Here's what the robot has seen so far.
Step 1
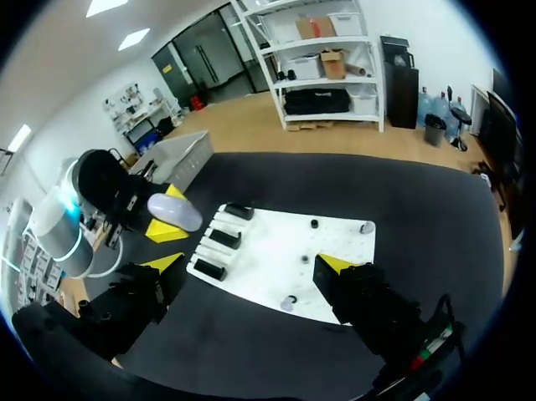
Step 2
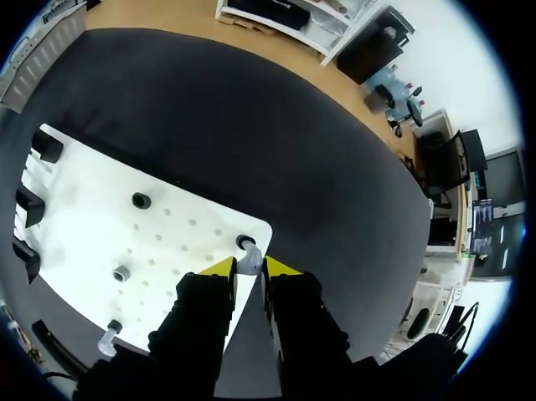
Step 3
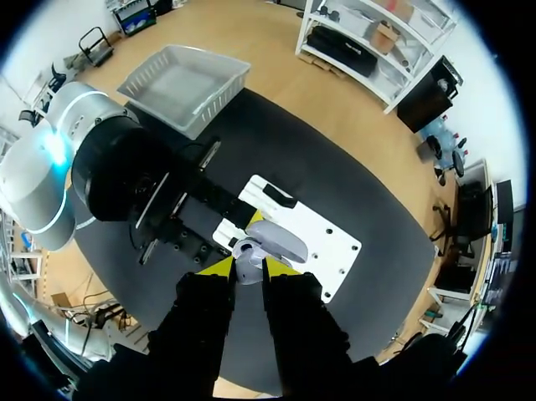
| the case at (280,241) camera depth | 0.118 m |
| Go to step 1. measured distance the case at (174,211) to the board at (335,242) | 0.219 m |
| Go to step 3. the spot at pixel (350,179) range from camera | 0.383 m |
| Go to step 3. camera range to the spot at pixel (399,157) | 1.251 m |
